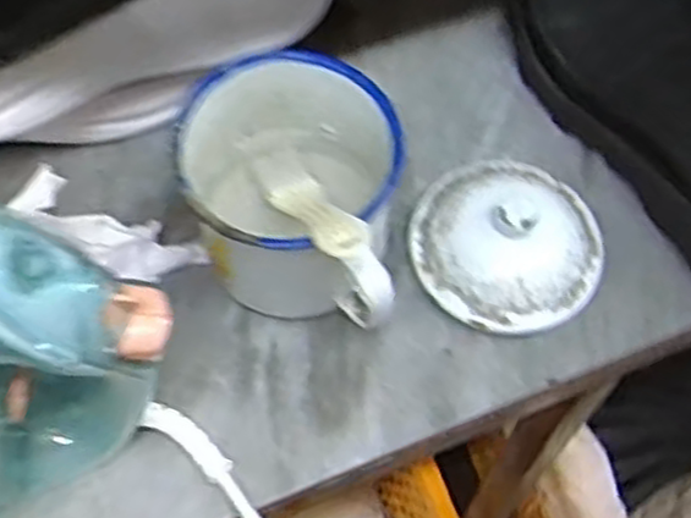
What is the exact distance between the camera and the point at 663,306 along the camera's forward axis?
0.481 m

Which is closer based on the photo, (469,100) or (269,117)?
(269,117)

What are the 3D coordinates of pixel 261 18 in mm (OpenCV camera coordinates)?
(-45, -129, 476)

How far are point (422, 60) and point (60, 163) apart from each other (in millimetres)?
230

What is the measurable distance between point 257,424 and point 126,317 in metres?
0.135

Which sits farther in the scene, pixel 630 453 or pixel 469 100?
pixel 630 453

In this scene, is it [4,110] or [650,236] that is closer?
[4,110]

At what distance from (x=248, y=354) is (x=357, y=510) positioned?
0.787 meters

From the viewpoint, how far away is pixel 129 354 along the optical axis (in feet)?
1.099

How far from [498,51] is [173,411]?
0.307 m

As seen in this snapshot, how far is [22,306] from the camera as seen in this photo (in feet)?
0.958

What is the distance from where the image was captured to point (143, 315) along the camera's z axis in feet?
1.111

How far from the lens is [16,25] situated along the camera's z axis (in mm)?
437

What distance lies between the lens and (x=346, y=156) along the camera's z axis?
494 millimetres

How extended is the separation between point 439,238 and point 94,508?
0.221 metres

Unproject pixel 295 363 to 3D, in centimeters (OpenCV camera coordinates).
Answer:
(-2.6, 5.5, 46.4)

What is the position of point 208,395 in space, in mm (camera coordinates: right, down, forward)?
(-70, 70, 455)

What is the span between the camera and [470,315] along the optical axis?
462 millimetres

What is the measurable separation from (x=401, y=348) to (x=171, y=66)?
19.6 cm

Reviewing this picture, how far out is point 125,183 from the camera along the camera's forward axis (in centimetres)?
51.3

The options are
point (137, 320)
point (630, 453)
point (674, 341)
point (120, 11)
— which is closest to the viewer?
point (137, 320)

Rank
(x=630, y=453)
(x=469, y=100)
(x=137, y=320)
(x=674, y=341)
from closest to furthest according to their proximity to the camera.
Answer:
(x=137, y=320)
(x=674, y=341)
(x=469, y=100)
(x=630, y=453)

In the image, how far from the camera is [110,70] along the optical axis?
1.523ft
